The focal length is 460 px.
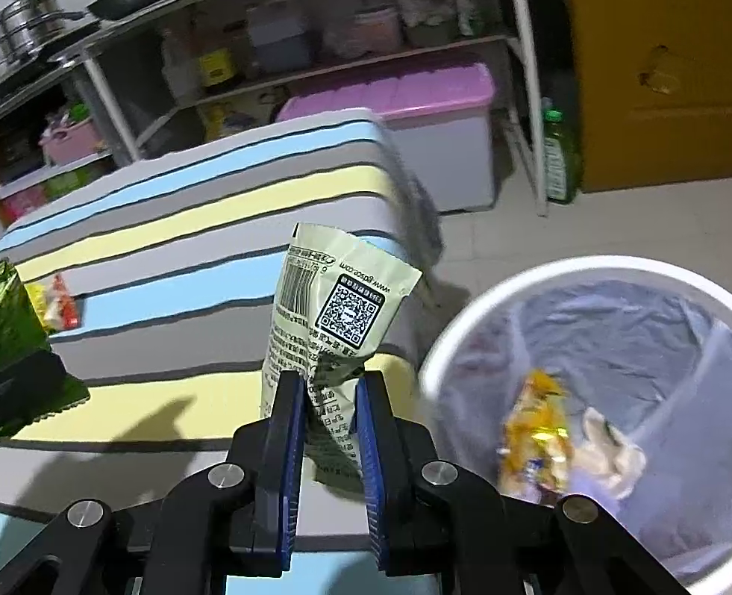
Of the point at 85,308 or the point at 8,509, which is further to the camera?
the point at 85,308

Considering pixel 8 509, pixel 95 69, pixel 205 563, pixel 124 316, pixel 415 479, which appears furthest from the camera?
pixel 95 69

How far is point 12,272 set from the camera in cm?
13.7

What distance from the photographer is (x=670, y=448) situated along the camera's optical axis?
0.952 feet

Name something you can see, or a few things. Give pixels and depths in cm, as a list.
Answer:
- yellow wrapper (535,435): 33.1 cm
- pale green wrapper (330,316): 12.0 cm
- pink-lidded storage box (404,122): 96.4 cm

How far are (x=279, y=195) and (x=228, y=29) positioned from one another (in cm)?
104.8

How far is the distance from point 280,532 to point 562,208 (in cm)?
115.9

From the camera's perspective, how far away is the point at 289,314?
5.10 inches

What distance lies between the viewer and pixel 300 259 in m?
0.129

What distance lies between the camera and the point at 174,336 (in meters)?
0.283

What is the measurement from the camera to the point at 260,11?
104.0cm

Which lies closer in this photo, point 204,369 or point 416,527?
point 416,527

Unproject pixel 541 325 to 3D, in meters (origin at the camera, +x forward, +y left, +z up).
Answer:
(0.326, -0.131, -0.022)

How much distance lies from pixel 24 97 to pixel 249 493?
1.374m

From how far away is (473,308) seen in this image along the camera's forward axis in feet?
0.975

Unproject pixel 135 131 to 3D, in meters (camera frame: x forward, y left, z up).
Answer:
(1.069, 0.619, 0.447)

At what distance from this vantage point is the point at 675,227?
92.5 centimetres

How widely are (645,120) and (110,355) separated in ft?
3.849
